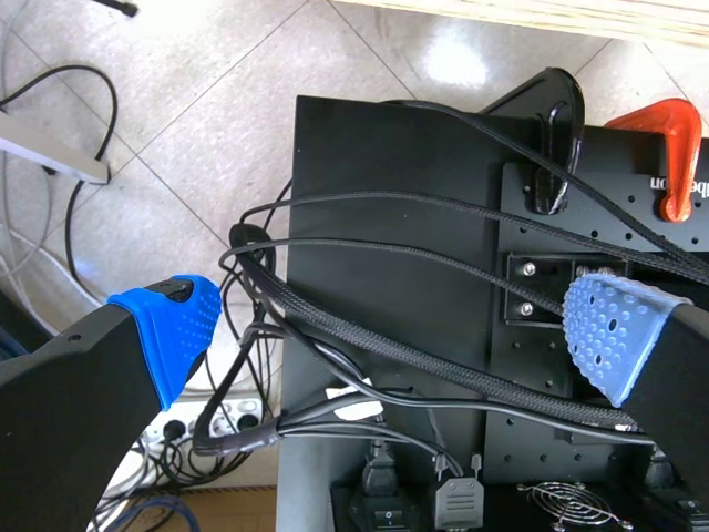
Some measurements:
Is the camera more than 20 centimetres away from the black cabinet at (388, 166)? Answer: Yes.
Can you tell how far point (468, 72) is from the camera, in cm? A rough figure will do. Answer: 87 centimetres.
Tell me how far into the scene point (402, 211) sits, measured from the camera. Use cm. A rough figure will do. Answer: 33 centimetres.
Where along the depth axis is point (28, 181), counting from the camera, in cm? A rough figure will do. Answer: 78 centimetres.
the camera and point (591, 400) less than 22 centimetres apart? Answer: No.
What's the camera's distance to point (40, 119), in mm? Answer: 777 millimetres.
